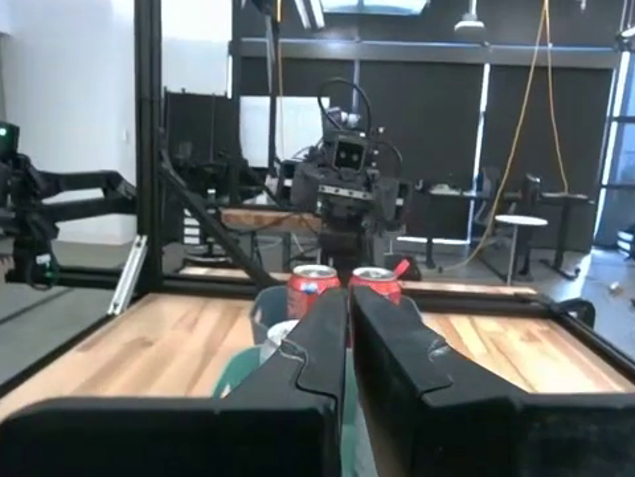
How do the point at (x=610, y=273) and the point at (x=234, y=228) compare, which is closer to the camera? The point at (x=234, y=228) is in front.
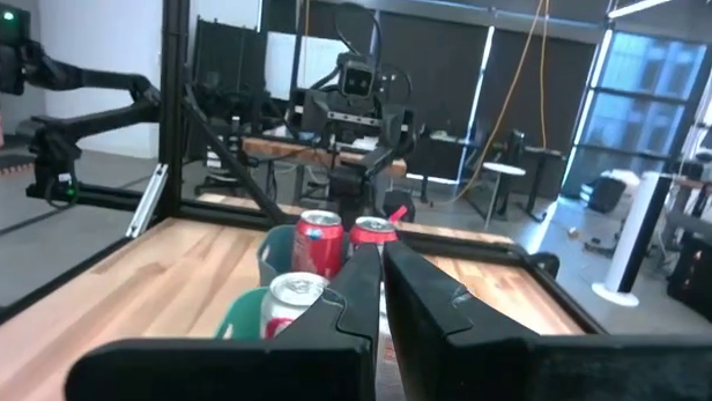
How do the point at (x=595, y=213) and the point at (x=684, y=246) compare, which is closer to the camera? The point at (x=684, y=246) is in front.
